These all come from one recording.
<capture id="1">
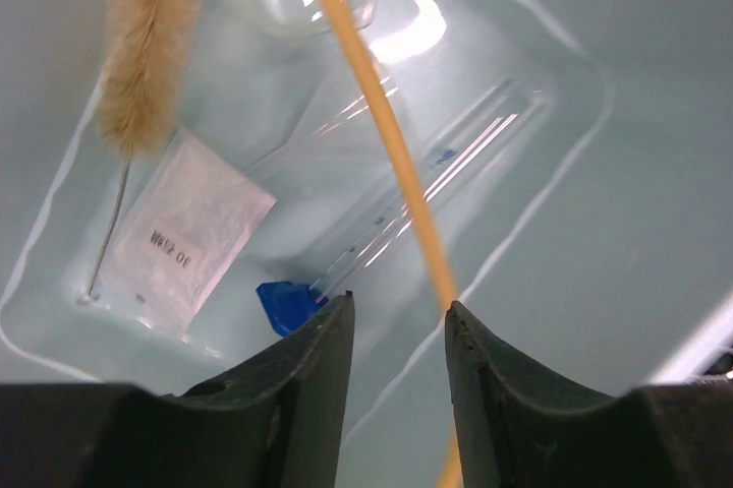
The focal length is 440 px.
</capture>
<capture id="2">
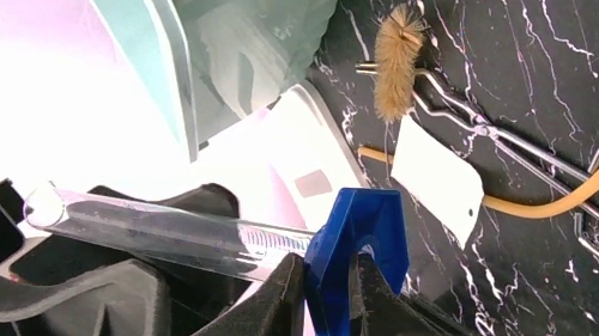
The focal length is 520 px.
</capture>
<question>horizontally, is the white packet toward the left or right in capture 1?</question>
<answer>left</answer>
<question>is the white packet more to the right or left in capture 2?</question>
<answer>right</answer>
